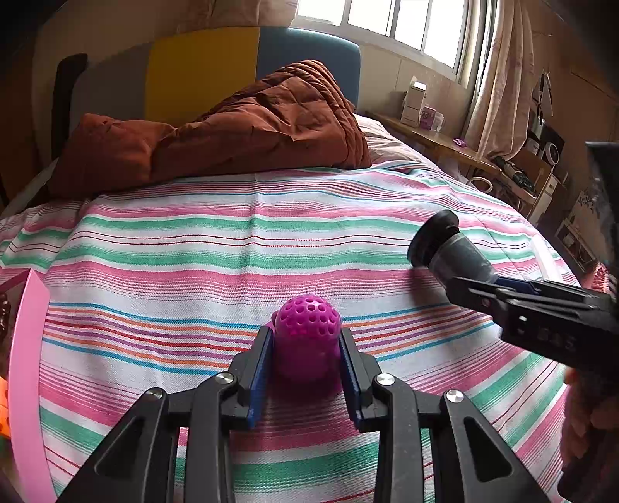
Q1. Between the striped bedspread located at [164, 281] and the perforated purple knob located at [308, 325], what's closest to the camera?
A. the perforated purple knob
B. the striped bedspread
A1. A

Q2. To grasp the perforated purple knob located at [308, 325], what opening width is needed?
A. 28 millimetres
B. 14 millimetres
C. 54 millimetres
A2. A

